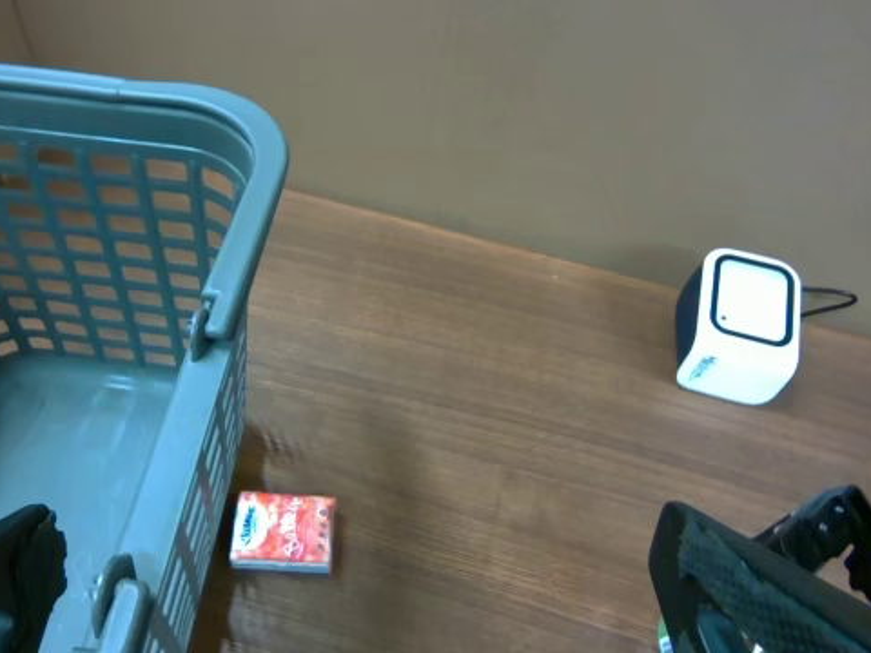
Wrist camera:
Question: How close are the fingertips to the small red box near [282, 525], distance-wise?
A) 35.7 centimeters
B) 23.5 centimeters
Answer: A)

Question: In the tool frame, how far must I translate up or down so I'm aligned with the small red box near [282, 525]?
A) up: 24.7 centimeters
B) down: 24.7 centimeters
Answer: B)

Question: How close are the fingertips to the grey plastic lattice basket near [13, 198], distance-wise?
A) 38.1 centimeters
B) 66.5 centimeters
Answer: A)

